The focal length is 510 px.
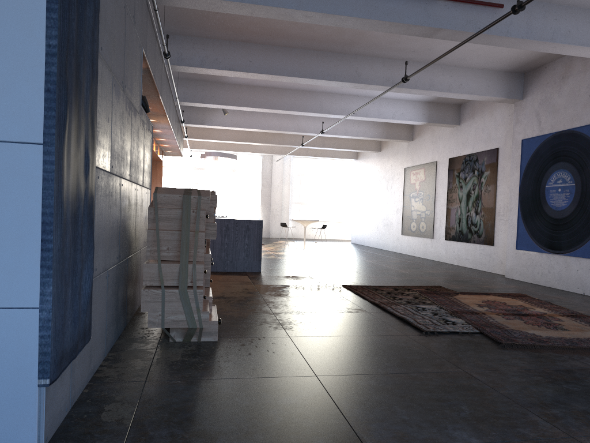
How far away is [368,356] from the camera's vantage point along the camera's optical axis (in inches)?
158

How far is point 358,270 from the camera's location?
10.4 metres

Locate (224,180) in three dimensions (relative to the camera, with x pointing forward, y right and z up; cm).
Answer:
(2270, -411, 233)

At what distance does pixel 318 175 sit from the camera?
941 inches

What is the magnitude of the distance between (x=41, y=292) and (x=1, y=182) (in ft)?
1.60

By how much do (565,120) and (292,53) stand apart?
15.7ft

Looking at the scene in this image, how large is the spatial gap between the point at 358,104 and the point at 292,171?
1170 centimetres

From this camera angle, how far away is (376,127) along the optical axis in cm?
1527

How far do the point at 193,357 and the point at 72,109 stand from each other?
2035mm

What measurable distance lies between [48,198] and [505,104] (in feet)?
34.0

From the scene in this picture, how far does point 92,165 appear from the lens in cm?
284

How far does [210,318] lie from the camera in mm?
4377

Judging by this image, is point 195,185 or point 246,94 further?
point 195,185

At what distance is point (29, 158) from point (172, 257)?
7.05ft

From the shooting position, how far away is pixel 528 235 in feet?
31.2

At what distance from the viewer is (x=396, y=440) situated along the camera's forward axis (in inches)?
98.2

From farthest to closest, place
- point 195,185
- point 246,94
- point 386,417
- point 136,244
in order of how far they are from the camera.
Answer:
1. point 195,185
2. point 246,94
3. point 136,244
4. point 386,417

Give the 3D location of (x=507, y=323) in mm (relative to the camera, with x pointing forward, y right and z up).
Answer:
(5393, 2015, -957)

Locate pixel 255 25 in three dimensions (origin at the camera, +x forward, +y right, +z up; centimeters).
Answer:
(784, -94, 319)

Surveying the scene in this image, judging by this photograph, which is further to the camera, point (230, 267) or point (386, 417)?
point (230, 267)

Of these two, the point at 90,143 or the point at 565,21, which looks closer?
the point at 90,143

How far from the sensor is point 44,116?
2.17m

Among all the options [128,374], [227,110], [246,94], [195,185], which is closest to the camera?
[128,374]
